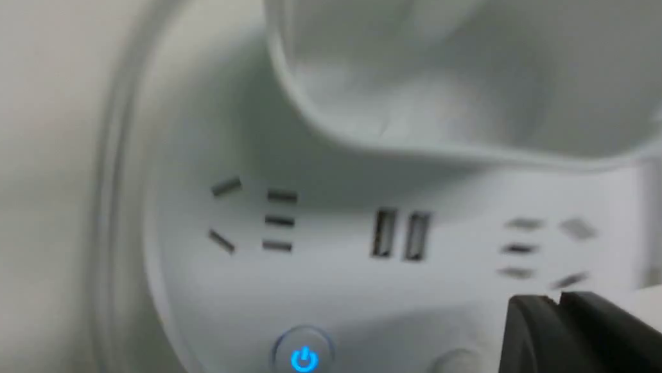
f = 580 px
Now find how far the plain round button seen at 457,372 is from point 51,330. roughly 5.0 in
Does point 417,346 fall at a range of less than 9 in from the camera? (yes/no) yes
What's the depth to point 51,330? roughly 7.2 in
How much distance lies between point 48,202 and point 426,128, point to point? roughly 4.6 in
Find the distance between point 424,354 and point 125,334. roughly 3.6 in
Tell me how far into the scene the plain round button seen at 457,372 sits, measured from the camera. roughly 6.5 in
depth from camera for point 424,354 roughly 6.4 in
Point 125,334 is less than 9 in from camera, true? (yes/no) yes
